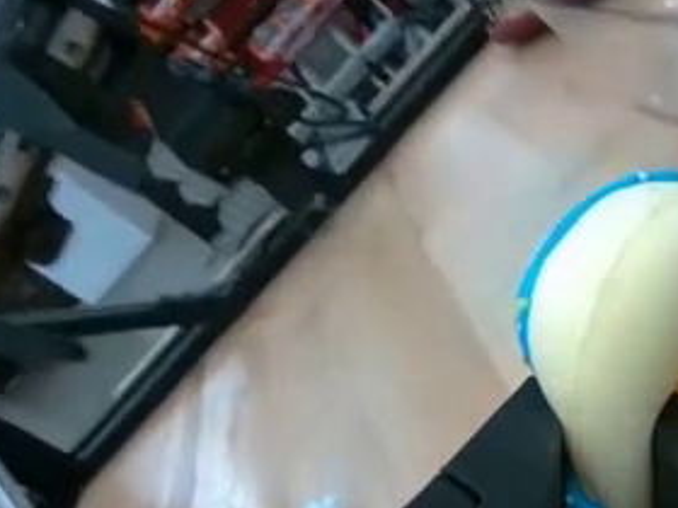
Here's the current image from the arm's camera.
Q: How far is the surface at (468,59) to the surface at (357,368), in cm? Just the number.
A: 34.5
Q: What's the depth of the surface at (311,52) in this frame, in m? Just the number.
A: 2.322
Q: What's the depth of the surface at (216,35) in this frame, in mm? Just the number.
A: 2321
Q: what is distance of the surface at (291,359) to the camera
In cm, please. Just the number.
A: 58.2
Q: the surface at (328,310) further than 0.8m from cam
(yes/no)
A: no
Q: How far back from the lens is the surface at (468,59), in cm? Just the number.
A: 70.0
